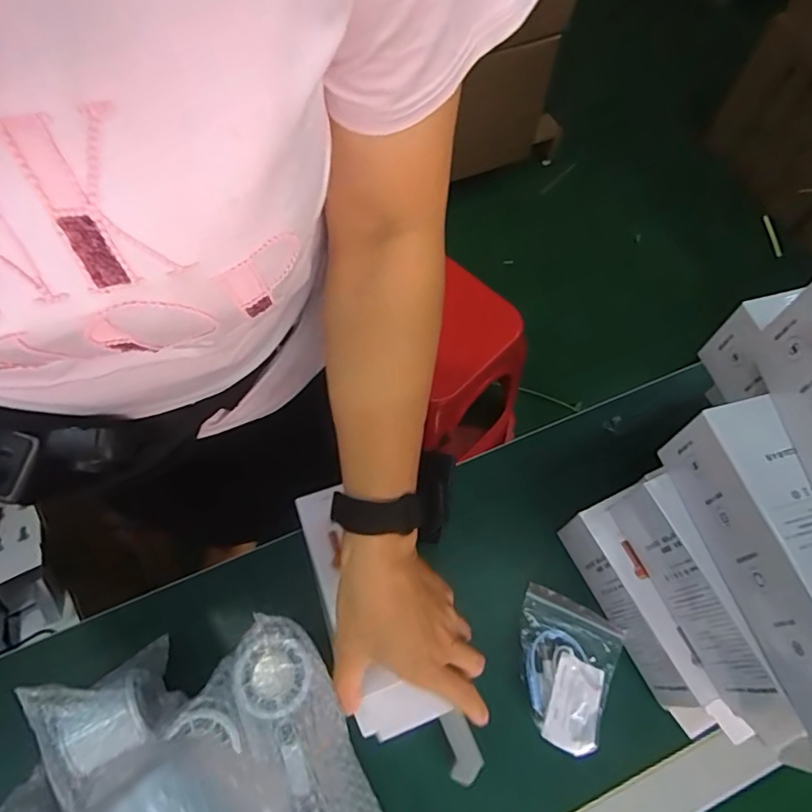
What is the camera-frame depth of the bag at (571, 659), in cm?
46.2
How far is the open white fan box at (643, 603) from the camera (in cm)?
45.1
